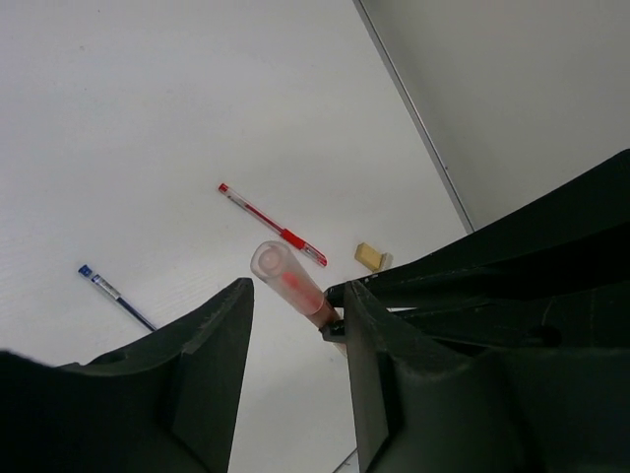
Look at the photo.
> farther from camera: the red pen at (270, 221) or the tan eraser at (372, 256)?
the tan eraser
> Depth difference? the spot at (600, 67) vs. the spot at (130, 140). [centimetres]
20.2 cm
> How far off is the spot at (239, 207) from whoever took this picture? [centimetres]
41.0 cm
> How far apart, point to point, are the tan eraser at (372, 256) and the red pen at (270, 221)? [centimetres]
14.7 cm
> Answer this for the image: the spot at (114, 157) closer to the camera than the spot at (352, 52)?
yes
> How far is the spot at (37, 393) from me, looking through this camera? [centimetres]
4.0 cm
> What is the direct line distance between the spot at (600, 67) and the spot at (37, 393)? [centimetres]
74.8 cm
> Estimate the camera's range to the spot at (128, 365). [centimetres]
6.6 cm
